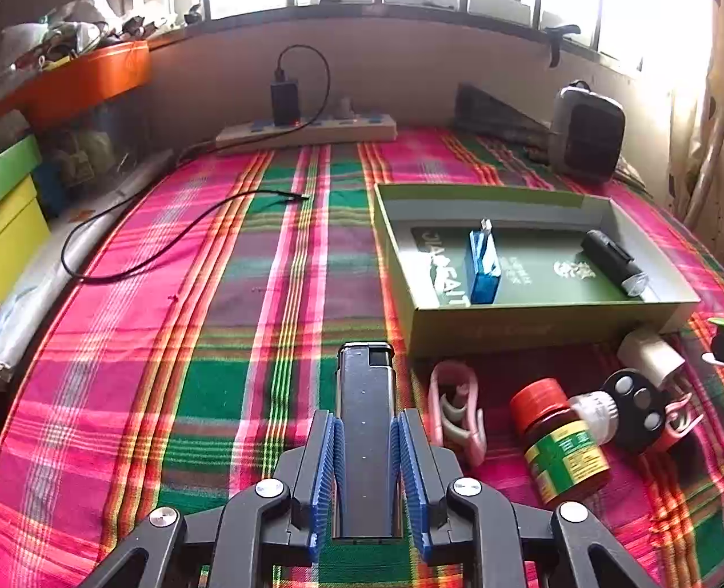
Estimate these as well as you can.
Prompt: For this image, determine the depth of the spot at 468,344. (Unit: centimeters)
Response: 17.8 cm

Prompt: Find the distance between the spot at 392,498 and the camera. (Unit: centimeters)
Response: 10.3 cm

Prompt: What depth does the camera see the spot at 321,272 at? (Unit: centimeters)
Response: 24.1 cm

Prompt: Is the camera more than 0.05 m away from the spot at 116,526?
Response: yes

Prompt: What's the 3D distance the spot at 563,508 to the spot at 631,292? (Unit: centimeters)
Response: 24.3 cm

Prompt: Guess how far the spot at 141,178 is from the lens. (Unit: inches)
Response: 16.9 in

